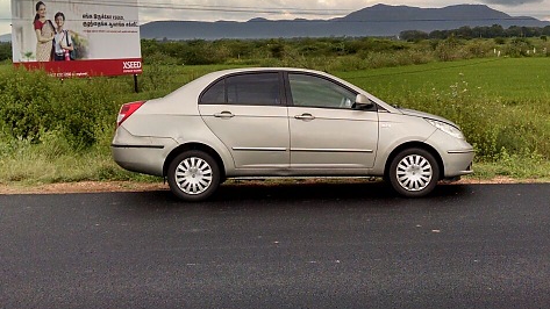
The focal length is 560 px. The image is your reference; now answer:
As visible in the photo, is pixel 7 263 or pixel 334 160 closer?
pixel 7 263

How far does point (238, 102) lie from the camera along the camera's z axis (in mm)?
7170

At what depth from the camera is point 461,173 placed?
720cm

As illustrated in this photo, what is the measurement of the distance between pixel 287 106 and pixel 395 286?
10.9ft

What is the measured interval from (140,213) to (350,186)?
9.39ft

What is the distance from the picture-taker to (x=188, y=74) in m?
30.8

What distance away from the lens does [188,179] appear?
281 inches

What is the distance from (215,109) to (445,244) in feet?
10.9

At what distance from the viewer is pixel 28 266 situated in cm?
508

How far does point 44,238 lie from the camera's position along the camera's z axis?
5.84m

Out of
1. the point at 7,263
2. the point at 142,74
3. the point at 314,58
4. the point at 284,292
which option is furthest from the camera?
the point at 314,58

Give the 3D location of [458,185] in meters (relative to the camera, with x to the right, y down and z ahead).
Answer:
(2.61, 0.44, 7.81)

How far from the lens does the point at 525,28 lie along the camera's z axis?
167 feet

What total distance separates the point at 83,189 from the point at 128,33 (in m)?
17.3

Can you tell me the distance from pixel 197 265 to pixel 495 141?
7.85m

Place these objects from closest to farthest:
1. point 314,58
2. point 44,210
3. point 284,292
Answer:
1. point 284,292
2. point 44,210
3. point 314,58

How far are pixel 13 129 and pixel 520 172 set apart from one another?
10.0 m

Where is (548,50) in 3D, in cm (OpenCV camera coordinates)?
(2461, -935, 4824)

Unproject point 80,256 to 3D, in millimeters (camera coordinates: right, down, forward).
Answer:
(-1707, 895, 5282)

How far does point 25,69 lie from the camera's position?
43.0 feet

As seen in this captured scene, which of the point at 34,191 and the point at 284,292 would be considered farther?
the point at 34,191

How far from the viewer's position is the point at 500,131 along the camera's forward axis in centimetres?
1126

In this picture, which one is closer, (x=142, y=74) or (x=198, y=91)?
(x=198, y=91)
